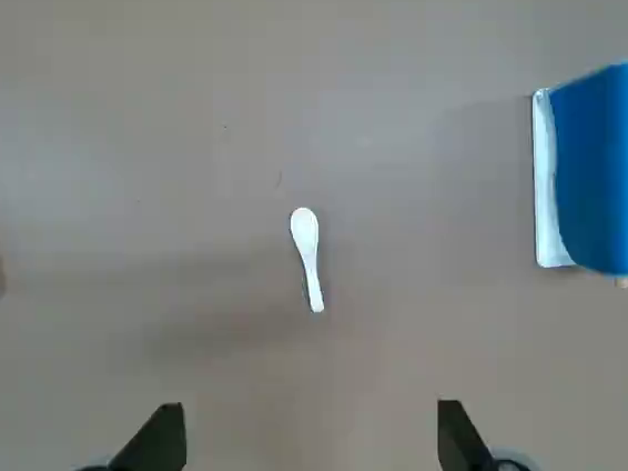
The lateral correction needed for the white spoon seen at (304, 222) is to the left.
Viewed through the wrist-mounted camera, the white spoon is displaced vertically from the gripper's boresight by 5 cm up.
To be level with the white spoon, the gripper must still advance 43 cm.
